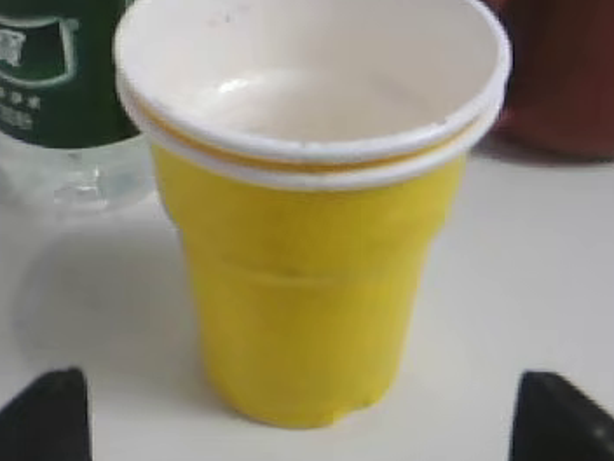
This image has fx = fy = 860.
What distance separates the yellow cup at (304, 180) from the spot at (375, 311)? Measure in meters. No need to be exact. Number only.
0.04
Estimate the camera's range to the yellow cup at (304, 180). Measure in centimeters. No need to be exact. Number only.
13
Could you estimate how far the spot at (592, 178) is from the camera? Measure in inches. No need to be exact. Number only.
10
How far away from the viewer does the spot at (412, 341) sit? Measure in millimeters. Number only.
206
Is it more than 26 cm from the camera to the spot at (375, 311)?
no
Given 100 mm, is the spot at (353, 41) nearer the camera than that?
no
